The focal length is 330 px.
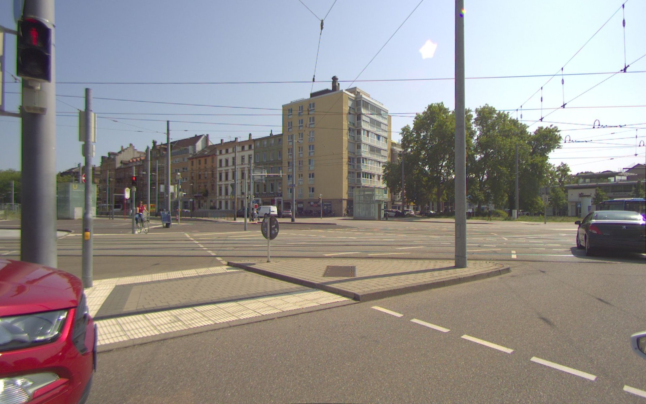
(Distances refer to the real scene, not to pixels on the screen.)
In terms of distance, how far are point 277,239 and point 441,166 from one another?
1924 inches

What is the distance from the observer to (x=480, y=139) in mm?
55841

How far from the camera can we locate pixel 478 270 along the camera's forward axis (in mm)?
6946

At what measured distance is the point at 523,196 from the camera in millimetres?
66254

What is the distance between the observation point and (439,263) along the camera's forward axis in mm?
7573

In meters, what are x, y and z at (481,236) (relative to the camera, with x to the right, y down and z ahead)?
(7.57, 1.48, 16.08)

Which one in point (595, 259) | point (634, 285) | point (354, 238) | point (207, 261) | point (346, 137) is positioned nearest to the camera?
point (634, 285)

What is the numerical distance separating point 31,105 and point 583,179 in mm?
96759

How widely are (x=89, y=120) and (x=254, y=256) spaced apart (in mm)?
4982

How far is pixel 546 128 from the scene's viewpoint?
62.8 meters

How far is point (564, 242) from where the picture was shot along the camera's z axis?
43.1 ft

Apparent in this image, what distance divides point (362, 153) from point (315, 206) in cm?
1362

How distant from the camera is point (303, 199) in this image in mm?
67076

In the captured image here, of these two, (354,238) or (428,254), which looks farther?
(354,238)

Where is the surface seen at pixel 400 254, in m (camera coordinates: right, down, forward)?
(2.22, 1.41, 9.84)

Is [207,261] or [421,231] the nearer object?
[207,261]

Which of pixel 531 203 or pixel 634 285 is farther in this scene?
pixel 531 203

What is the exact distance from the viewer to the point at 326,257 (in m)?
9.13

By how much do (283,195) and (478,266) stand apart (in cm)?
6433

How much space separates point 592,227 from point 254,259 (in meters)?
9.93

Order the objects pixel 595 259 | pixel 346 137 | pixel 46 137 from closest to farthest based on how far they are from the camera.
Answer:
pixel 46 137 < pixel 595 259 < pixel 346 137

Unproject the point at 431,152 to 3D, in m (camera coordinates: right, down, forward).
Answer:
(18.40, -8.63, 57.44)

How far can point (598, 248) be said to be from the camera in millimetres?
11349
